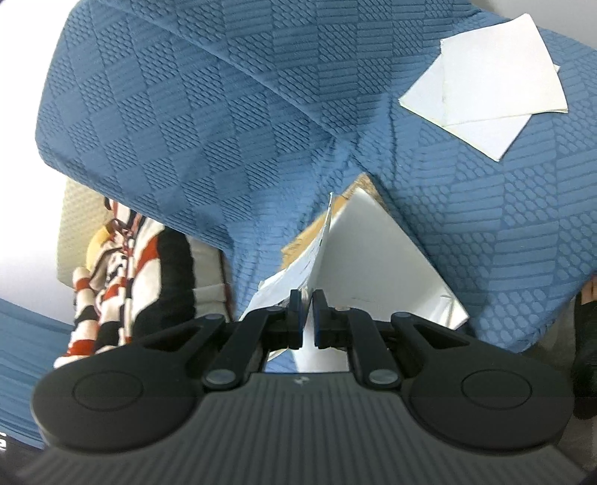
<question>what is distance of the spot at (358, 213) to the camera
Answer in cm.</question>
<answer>29.3cm</answer>
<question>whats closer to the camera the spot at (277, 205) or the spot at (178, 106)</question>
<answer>The spot at (178, 106)</answer>
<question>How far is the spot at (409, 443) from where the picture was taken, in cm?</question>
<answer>3.5cm</answer>
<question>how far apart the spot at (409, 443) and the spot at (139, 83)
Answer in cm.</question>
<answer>46.1cm</answer>
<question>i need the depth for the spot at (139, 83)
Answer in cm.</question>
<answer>31.9cm</answer>
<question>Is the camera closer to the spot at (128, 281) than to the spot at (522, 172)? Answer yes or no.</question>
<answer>No</answer>
